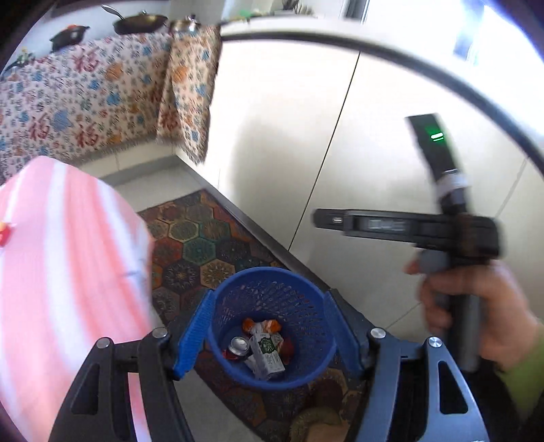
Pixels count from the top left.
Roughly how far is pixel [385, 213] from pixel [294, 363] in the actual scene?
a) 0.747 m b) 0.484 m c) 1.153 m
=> b)
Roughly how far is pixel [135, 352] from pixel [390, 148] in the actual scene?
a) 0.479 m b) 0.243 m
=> a)
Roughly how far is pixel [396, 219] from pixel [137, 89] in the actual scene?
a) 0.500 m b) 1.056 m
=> b)
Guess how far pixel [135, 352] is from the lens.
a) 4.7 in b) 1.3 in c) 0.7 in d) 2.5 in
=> d)
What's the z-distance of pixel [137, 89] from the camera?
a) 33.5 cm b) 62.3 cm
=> b)
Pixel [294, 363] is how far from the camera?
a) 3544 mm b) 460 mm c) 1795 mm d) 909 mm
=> b)
